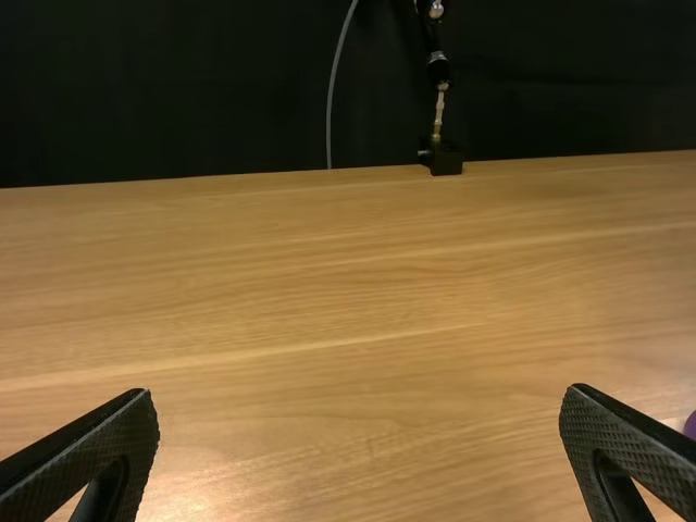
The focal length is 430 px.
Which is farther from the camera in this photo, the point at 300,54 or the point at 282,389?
the point at 300,54

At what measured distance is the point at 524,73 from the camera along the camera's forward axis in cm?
69.5

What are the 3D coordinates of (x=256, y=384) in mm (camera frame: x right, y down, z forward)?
(-63, 83, 281)

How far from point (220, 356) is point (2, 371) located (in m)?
0.144

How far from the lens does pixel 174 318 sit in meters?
0.335

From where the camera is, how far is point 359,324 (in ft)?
1.095

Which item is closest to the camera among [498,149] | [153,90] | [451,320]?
[451,320]

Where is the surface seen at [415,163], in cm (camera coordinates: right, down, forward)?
(10.7, -15.9, 71.2)

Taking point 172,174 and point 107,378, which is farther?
point 172,174

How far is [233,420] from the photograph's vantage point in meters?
0.257

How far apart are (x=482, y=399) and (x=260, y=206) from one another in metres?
0.337

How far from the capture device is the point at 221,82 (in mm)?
595

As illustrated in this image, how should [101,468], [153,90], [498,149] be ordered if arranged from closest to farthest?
[101,468]
[153,90]
[498,149]

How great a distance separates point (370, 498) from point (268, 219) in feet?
1.070

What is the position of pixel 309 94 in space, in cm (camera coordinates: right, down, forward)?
(-6.2, -24.4, 62.8)

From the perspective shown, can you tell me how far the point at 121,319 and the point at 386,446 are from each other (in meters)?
0.228

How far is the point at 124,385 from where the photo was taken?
0.277 meters

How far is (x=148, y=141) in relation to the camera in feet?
2.008

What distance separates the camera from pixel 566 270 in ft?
1.325

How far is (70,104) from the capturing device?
567 millimetres

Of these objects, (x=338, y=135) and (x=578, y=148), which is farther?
(x=578, y=148)

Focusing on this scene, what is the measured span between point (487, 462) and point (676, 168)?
0.649 metres

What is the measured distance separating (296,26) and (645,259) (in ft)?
1.693
